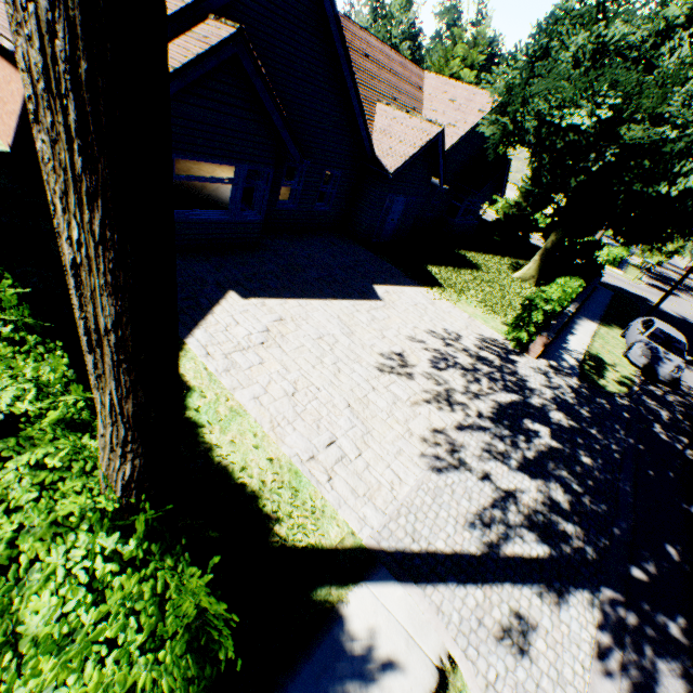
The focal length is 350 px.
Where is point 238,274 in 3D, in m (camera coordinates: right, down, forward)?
(-3.13, -2.09, 10.05)

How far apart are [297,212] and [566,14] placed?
49.5 feet

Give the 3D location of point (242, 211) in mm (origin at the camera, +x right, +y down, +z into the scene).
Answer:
(-3534, -4559, 11719)

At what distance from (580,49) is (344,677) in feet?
68.9

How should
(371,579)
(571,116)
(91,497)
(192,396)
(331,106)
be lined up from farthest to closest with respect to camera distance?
(571,116), (331,106), (192,396), (371,579), (91,497)

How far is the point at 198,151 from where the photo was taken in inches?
343

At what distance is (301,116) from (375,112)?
5906 mm

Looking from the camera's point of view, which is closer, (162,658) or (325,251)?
(162,658)

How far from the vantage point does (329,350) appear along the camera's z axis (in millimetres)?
8562

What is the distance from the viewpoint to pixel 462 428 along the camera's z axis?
7875 millimetres

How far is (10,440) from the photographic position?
106 inches

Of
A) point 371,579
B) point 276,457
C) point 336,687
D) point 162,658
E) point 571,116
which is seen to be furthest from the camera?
point 571,116

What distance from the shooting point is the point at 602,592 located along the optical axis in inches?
223

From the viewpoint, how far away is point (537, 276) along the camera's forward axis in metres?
20.0

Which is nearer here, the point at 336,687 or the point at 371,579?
the point at 336,687

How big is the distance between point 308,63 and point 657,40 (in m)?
15.0

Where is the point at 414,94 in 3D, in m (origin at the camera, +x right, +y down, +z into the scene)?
(3.81, -14.16, 19.48)

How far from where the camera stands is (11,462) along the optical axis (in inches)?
99.6

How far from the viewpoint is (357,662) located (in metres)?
3.87

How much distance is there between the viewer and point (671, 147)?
13258 mm

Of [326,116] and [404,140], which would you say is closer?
[326,116]

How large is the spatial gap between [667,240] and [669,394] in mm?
8175

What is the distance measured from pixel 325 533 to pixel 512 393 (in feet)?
23.2
